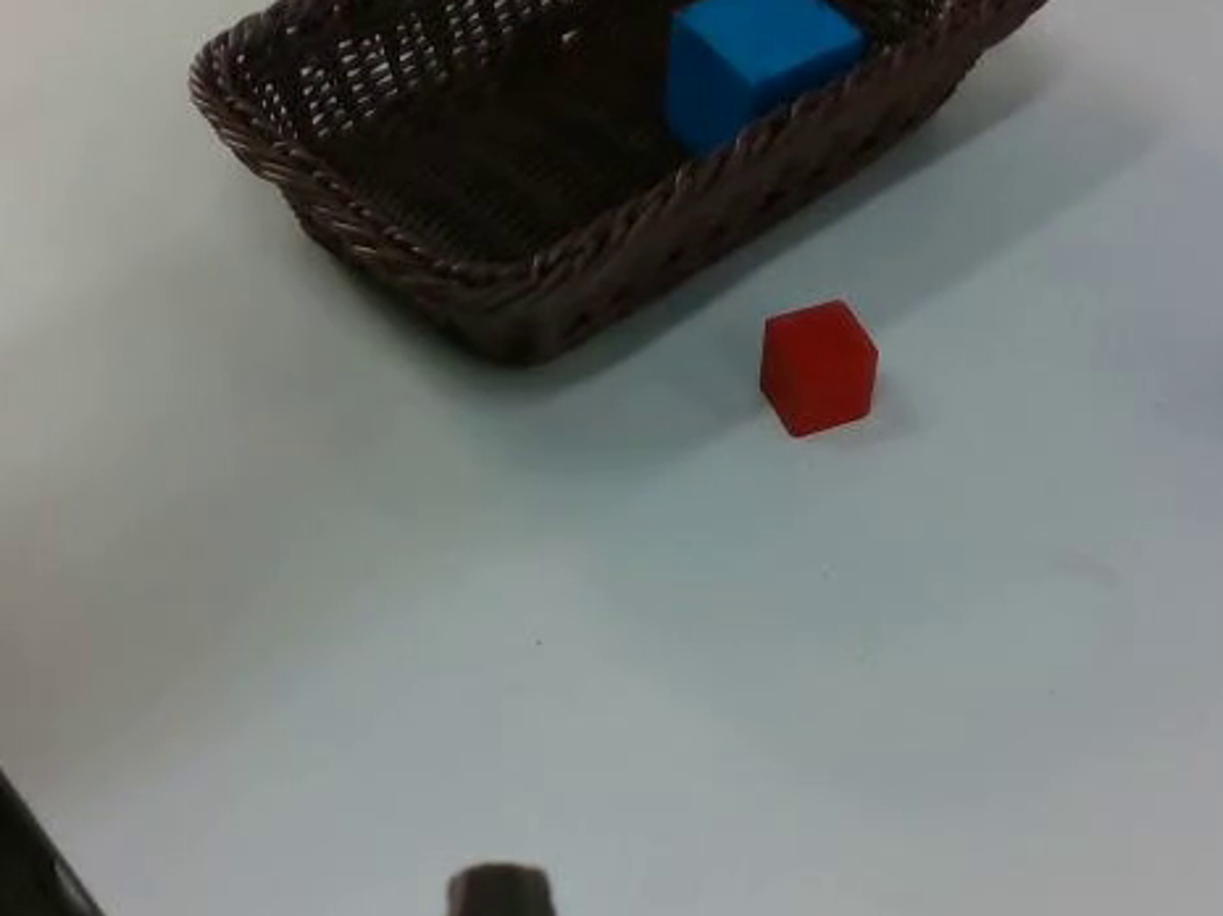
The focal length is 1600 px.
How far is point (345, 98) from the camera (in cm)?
63.1
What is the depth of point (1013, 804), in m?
0.439
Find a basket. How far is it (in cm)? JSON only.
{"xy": [340, 209], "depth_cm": 53.0}
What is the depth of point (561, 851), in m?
0.440
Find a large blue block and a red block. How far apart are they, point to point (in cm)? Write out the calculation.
Large blue block: pixel (769, 51), depth ≈ 56.9 cm
Red block: pixel (819, 369), depth ≈ 51.7 cm
Offset in the image plane ≈ 11.8 cm
Depth offset = 56.9 − 51.7 = 5.2 cm
Total distance = √(offset in the image plane² + depth offset²) = √(11.8² + 5.2²) = 12.9 cm
